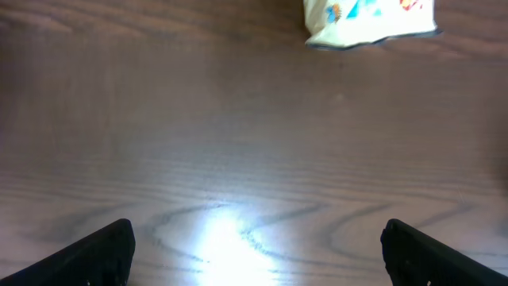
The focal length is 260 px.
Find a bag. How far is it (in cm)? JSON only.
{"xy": [348, 24], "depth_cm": 24.4}
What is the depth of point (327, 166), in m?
0.302
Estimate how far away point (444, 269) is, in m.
0.062
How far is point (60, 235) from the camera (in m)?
0.284
